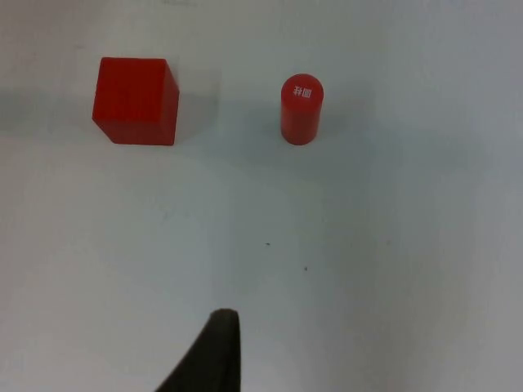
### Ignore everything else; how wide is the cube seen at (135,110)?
Somewhere near 6.5 cm.

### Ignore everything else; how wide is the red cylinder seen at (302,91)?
Somewhere near 2.7 cm.

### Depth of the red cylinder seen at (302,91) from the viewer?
Its depth is about 33.6 cm.

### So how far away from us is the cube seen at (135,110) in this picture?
Looks like 35.5 cm.

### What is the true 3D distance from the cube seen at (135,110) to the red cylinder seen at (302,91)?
Best guess: 11.9 cm.

